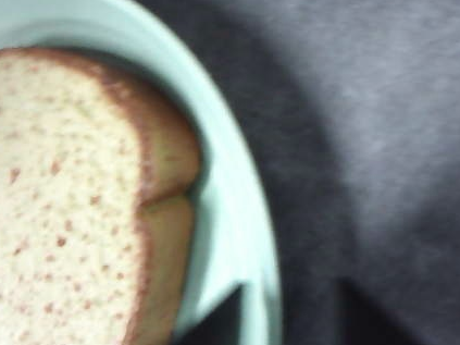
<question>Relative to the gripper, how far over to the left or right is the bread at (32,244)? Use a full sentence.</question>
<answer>Seen from the wrist camera, the bread at (32,244) is offset from the fingertips by 8 centimeters left.</answer>
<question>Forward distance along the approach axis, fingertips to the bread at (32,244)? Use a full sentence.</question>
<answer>Looking down the gripper's axis, the fingertips are behind the bread at (32,244) by 3 centimeters.</answer>
